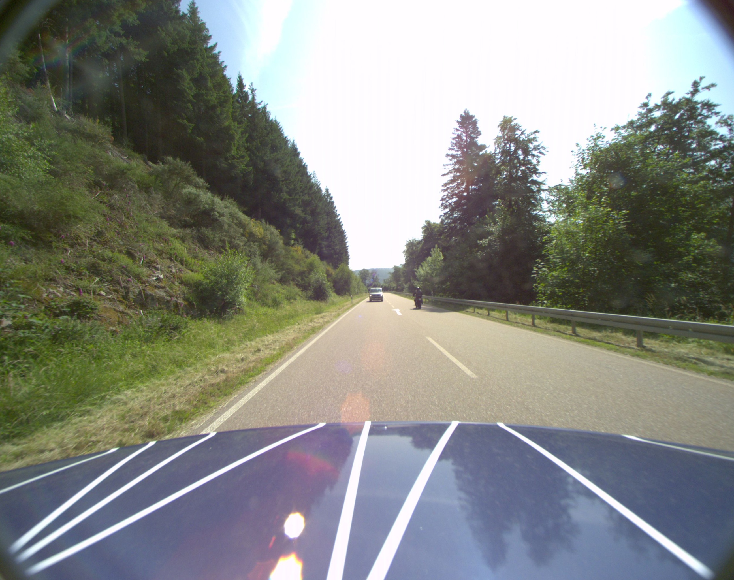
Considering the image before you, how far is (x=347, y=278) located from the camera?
45723 millimetres

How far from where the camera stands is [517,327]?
10228 millimetres

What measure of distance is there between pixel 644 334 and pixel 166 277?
16030 millimetres

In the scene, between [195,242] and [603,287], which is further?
[195,242]

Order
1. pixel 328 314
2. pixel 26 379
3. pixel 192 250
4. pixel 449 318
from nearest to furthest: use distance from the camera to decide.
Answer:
1. pixel 26 379
2. pixel 449 318
3. pixel 192 250
4. pixel 328 314

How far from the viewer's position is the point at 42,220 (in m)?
7.94

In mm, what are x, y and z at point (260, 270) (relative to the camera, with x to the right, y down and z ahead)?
(-8232, -1731, 19590)

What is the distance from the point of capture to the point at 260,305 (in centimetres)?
1622

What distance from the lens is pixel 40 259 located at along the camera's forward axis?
737cm

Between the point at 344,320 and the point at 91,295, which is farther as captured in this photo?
the point at 344,320

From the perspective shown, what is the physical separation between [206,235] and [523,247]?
2376 cm

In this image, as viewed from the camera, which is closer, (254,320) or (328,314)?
(254,320)

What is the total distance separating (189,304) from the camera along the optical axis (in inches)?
402

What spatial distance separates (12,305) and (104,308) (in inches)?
68.5

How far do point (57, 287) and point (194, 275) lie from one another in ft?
17.9

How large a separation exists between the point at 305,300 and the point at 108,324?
18539 millimetres

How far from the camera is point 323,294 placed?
2939 cm

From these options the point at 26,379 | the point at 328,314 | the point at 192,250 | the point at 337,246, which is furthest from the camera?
the point at 337,246

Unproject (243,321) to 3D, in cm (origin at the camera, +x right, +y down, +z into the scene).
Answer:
(-578, 133, 1195)

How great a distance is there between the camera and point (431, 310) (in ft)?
65.3

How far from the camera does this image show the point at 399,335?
9392 millimetres

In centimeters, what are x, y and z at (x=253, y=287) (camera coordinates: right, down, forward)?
(-753, -35, 1695)

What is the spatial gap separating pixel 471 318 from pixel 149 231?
17064 mm
